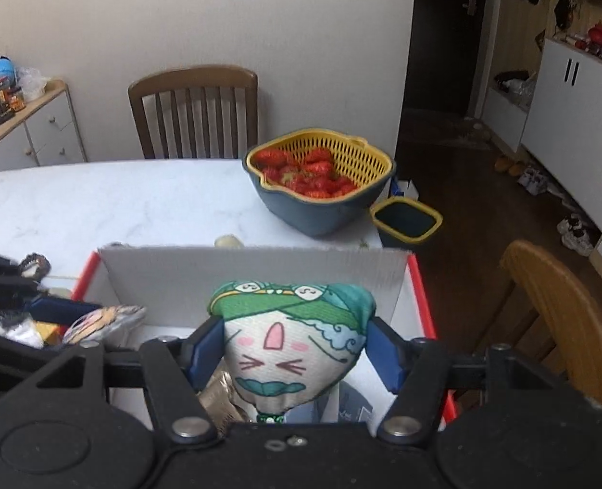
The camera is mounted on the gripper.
The green-turbaned plush located at (x=289, y=335) is how far from the camera (centimetres)? A rough figure will do.
around 12 cm
Looking at this photo, would you say point (x=143, y=217) is nearer to the camera than the small bin located at (x=405, y=220)? True or false?
true
how far away is point (x=265, y=447) from the camera in this shot
Report lengths in centimetres. A rough figure will do.
around 5 cm
Identify whichever of point (x=157, y=227) and point (x=382, y=134) lies farther from the camera.
point (x=382, y=134)
is point (x=288, y=101) closer than 59 cm to the camera
True or false?
false
The green-turbaned plush located at (x=289, y=335) and the small bin located at (x=405, y=220): distance (centimetres)? A rough figure will do.
around 129 cm
What's the camera's distance to point (x=102, y=235) (centimetres)? A rough figure will do.
around 47 cm
I'd like to know the distance between point (x=265, y=447) and point (x=288, y=101). Report lengths in centimetres. A rough figure will do.
around 129 cm
